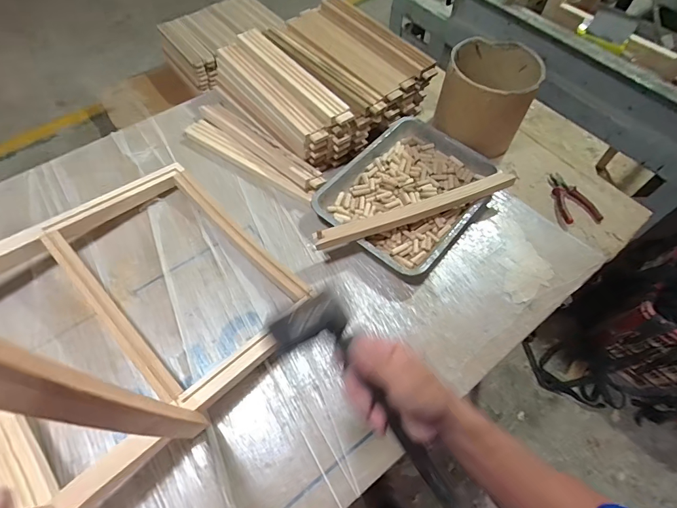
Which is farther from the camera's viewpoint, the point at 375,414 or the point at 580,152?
the point at 580,152

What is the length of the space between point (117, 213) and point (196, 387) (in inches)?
18.67

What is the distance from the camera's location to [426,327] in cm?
74.6

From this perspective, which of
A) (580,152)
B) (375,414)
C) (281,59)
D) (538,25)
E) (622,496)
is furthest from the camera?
(580,152)

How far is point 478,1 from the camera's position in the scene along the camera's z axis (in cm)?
121.3

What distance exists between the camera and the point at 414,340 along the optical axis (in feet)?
2.428

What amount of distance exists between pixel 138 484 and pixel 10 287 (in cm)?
47.9

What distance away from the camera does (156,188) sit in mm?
876

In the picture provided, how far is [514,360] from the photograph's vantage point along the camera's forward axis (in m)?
1.482

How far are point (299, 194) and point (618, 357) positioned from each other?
134.1 centimetres

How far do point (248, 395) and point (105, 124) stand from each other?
2036mm

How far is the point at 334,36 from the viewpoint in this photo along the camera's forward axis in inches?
40.69

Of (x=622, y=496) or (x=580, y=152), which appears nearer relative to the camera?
(x=622, y=496)

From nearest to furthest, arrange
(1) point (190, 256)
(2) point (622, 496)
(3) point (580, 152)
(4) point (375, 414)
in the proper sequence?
1. (4) point (375, 414)
2. (1) point (190, 256)
3. (2) point (622, 496)
4. (3) point (580, 152)

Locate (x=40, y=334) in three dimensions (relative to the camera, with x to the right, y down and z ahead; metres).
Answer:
(-0.562, 0.151, 0.722)

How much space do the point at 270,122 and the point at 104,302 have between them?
552 millimetres

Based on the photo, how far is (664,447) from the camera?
130.2 cm

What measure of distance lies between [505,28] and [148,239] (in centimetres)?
122.4

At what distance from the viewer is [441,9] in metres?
1.354

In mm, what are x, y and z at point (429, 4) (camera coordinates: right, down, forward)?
(331, -904, 1386)

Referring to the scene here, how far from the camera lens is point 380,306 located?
76.7 centimetres

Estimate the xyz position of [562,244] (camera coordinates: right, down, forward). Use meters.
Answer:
(0.491, -0.021, 0.839)

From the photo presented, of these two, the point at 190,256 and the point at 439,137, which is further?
the point at 439,137
